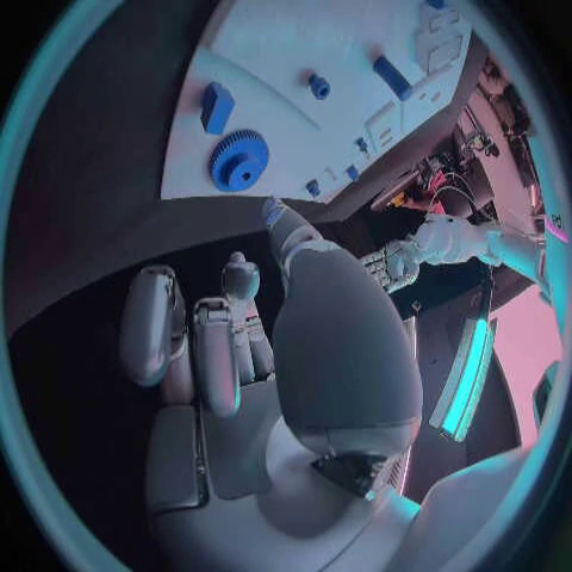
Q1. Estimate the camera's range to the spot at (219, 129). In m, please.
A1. Roughly 0.080 m

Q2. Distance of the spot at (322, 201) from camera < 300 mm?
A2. No

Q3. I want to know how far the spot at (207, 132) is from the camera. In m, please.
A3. Roughly 0.077 m

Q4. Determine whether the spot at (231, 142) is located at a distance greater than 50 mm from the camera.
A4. Yes

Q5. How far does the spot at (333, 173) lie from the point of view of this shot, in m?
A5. Roughly 0.272 m

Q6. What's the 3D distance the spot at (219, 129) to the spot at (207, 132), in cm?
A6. Roughly 0.8 cm

